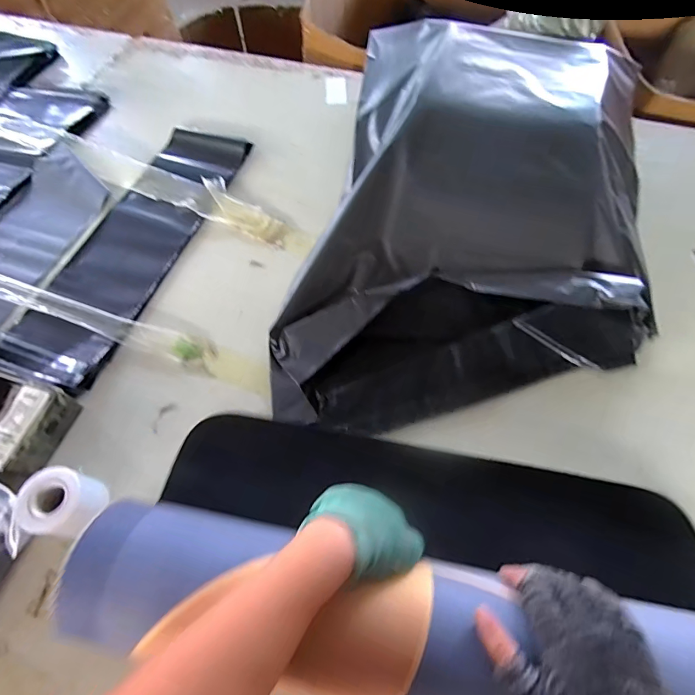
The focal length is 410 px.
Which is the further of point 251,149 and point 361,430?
point 251,149

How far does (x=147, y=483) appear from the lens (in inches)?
19.55

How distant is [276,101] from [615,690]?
40.49 inches

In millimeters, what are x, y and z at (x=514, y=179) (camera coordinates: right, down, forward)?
(236, -238, 587)

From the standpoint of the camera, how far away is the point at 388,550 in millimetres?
348

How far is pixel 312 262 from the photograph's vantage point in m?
0.61

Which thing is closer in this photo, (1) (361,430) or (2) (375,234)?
(1) (361,430)

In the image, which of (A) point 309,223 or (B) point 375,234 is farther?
(A) point 309,223

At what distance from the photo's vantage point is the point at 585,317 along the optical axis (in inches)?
20.93

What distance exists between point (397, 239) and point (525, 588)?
1.510 feet

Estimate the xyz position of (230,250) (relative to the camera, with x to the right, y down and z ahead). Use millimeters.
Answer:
(-191, -159, 677)

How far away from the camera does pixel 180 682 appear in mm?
254

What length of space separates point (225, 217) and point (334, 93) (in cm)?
40.2

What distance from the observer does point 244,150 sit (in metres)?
0.77

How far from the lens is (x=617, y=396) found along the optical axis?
1.735 ft

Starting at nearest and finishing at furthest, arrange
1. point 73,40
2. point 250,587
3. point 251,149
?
point 250,587 → point 251,149 → point 73,40

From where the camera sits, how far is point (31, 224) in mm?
718

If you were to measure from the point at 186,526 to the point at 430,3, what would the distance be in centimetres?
195.7

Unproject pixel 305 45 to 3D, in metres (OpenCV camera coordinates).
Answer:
(-0.106, -0.761, 1.044)

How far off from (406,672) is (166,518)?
10.00 inches

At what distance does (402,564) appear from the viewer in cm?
35.1

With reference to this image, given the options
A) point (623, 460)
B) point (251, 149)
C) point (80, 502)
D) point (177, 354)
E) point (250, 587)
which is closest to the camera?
point (250, 587)

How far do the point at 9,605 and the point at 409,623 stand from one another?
1.388 ft
